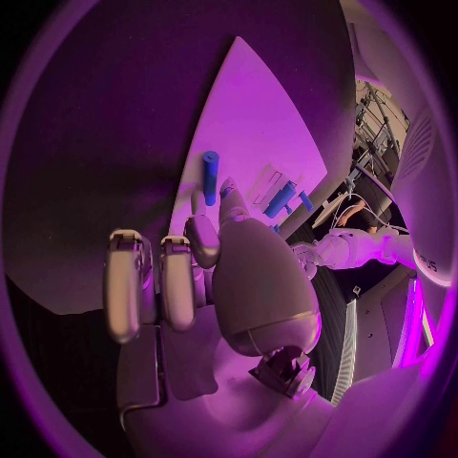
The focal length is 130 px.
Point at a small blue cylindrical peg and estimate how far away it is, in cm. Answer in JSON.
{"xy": [210, 176], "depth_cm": 11.4}
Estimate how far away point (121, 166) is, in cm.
8.1
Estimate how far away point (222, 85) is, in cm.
7.3
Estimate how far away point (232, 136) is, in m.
0.110
